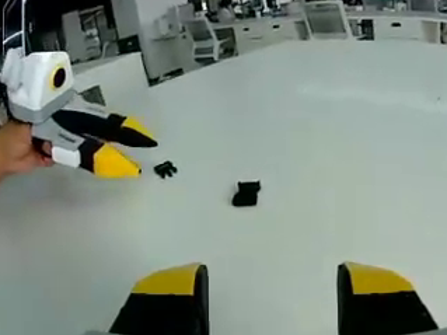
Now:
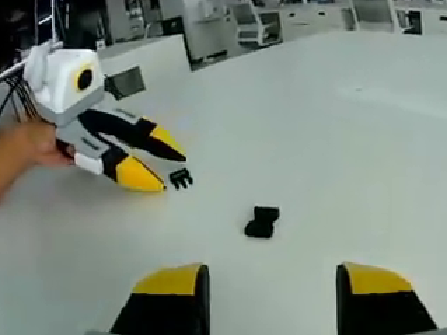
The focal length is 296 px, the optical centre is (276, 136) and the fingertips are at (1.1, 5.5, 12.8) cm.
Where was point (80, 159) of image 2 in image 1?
[58, 153]
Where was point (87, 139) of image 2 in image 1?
[63, 134]
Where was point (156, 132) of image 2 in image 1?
[127, 122]
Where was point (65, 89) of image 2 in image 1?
[41, 86]
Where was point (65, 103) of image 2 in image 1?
[41, 100]
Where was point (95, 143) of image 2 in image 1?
[72, 137]
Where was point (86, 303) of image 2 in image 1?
[75, 305]
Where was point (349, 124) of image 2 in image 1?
[314, 115]
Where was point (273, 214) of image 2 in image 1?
[255, 186]
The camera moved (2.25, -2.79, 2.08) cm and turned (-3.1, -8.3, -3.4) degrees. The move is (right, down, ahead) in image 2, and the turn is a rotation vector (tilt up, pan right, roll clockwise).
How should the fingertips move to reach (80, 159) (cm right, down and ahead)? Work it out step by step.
Match in image 1: (58, 153)
Lens distortion: too large to triangulate
Depth ≈ 25.6 cm
Right of the camera ≈ -20.1 cm
Down from the camera ≈ 2.3 cm
From the fingertips = (right, down, depth) - fingertips = (-20.1, 2.3, 25.6) - (1.1, 5.5, 12.8) = (-21.2, -3.2, 12.8) cm
If I closed now, would that point be between the fingertips? no
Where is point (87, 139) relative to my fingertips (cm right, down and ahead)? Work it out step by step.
Match in image 1: (63, 134)
Lens distortion: too large to triangulate
Depth ≈ 26.4 cm
Right of the camera ≈ -19.7 cm
Down from the camera ≈ 0.3 cm
From the fingertips = (right, down, depth) - fingertips = (-19.7, 0.3, 26.4) - (1.1, 5.5, 12.8) = (-20.8, -5.2, 13.6) cm
If I closed now, would that point be between the fingertips? no
